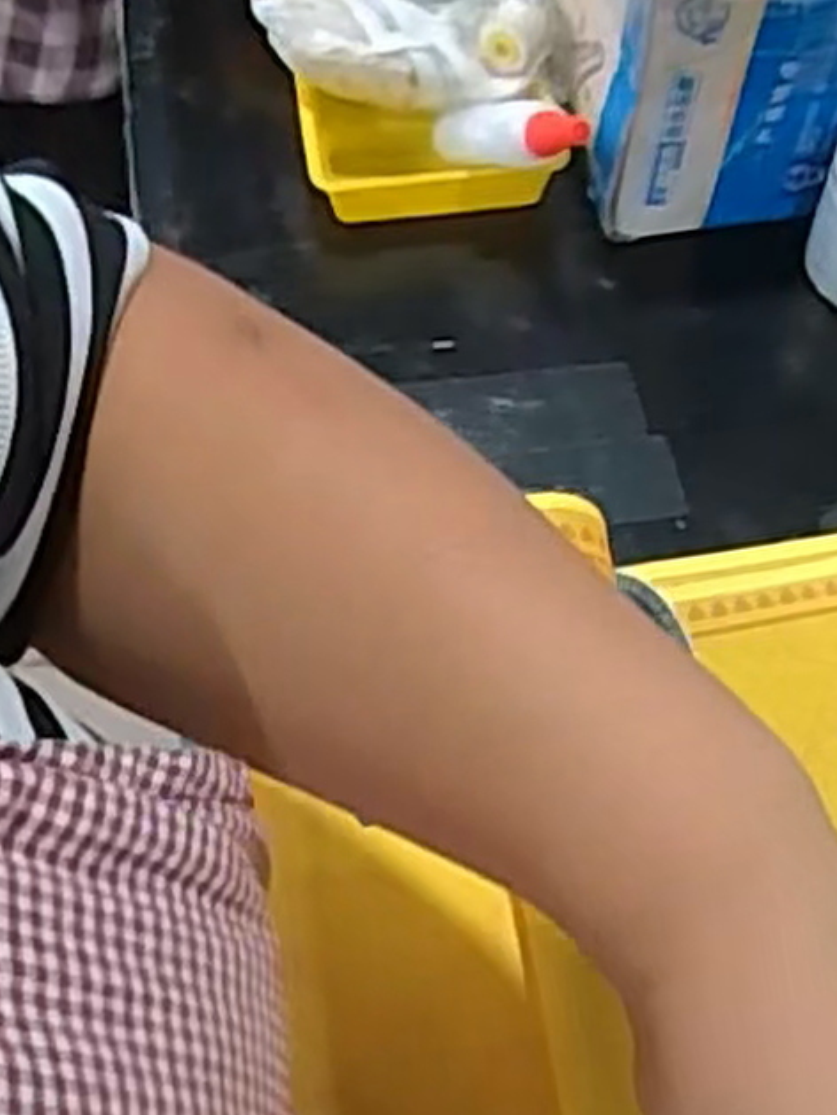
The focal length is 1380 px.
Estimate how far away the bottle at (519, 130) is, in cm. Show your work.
Edges: (432, 134), (588, 134)
True size ≈ 6.9 cm
Size in pixels = 588 - 432 = 156 px
Depth = focal length * true size / size in pixels = 1380 * 6.9 / 156 = 61.0 cm
